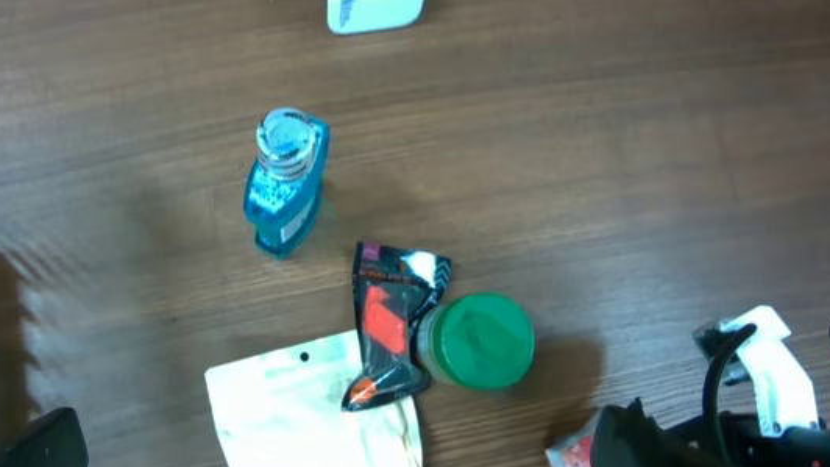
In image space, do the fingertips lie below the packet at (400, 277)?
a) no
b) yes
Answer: b) yes
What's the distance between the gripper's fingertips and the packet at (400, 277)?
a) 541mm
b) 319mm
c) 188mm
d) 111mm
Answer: b) 319mm
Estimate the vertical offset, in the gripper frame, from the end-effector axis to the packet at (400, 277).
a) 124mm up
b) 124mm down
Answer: b) 124mm down
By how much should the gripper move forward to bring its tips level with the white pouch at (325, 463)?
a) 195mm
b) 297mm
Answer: a) 195mm
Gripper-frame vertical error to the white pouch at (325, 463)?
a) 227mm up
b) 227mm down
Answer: b) 227mm down
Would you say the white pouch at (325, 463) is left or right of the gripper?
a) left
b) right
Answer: a) left
